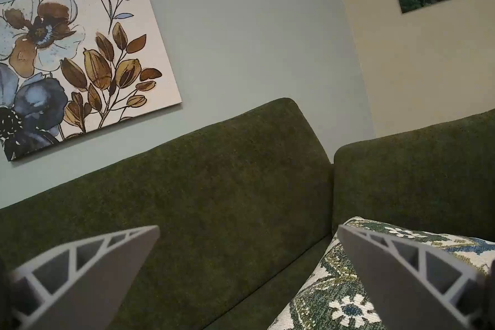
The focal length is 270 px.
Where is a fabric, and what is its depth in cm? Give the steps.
Pixel: (238, 191)
Opposite edges: (123, 160), (211, 322)
Span in the image = sqrt((211 - 123)^2 + (322 - 160)^2) = 184 px
Real span: about 43.5 cm
Distance = focal length * real span / span in the image = 270 * 43.5 / 184 = 63.8 cm
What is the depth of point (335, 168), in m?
0.76
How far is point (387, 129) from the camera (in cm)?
167.0
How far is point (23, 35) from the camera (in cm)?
72.7
